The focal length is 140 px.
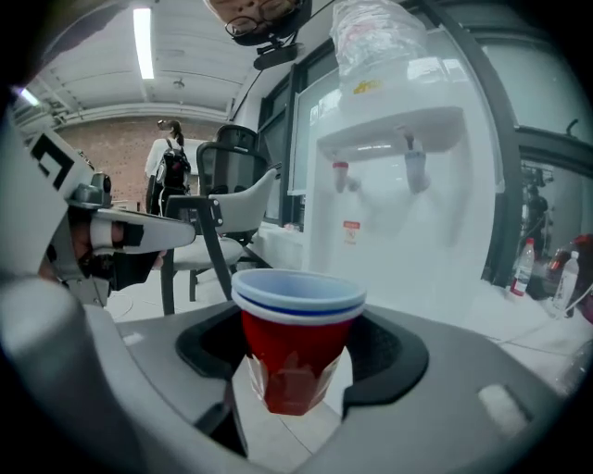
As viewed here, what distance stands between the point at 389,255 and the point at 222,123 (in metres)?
3.736

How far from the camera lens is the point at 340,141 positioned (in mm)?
220

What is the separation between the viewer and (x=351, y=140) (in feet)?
0.679

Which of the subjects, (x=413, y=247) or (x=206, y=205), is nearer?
(x=413, y=247)

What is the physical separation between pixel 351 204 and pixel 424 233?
128 mm

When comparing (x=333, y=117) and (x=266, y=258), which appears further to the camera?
(x=266, y=258)

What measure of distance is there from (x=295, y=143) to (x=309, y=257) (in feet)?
4.826

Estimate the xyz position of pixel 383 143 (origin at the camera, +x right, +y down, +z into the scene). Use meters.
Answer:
(0.130, -0.140, 0.176)

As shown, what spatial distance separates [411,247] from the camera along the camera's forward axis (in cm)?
16.5

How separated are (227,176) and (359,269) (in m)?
0.943

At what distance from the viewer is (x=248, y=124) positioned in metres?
1.832

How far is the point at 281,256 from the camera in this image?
1054 millimetres

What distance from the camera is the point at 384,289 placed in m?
0.196

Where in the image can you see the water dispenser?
(408,222)

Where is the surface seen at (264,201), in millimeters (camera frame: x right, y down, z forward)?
(-137, -129, 536)

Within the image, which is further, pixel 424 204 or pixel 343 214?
pixel 343 214

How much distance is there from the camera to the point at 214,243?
364 mm

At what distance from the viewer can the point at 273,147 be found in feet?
5.942
